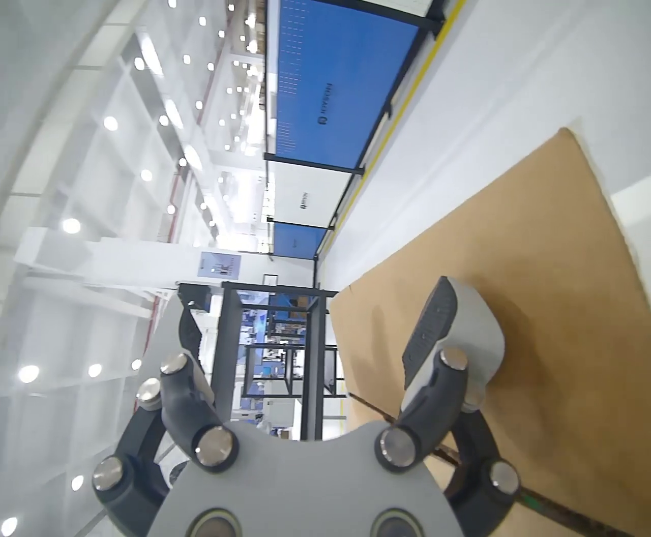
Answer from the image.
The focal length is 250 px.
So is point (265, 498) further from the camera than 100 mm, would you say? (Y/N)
N

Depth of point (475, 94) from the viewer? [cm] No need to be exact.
113 cm

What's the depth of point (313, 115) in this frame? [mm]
2161 mm

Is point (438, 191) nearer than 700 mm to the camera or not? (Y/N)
N

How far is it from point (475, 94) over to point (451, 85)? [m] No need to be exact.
0.27 m

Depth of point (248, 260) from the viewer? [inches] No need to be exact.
157 in

